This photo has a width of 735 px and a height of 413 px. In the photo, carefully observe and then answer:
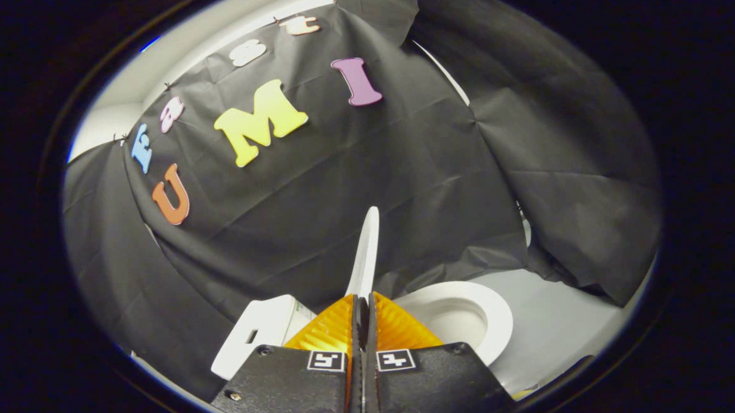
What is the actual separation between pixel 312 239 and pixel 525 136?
107.5 centimetres

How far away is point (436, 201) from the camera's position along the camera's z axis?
3.174 ft

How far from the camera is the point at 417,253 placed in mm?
1079

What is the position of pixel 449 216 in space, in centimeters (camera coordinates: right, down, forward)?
(42.0, 5.6, 98.4)

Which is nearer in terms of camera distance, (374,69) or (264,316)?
(264,316)

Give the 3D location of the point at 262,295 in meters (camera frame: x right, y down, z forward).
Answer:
(-0.654, 0.624, 1.019)

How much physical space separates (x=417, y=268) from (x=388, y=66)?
1.244m

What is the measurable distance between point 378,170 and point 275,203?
510 mm

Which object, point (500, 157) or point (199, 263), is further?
point (199, 263)

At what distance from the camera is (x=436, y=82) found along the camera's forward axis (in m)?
0.704

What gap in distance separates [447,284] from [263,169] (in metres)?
0.878

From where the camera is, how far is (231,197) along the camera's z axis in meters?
0.823

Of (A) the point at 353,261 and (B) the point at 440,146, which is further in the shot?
(A) the point at 353,261

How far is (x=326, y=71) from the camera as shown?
713mm

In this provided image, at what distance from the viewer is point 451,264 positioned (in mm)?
1092

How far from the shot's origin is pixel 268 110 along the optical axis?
2.403ft

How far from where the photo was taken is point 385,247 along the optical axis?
104.0 centimetres
